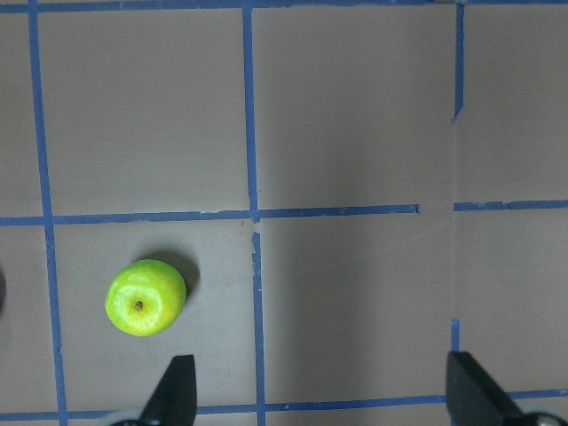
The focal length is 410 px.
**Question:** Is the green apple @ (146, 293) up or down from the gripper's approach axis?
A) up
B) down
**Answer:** B

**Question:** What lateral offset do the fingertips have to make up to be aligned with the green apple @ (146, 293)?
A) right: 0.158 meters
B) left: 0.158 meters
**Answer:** B

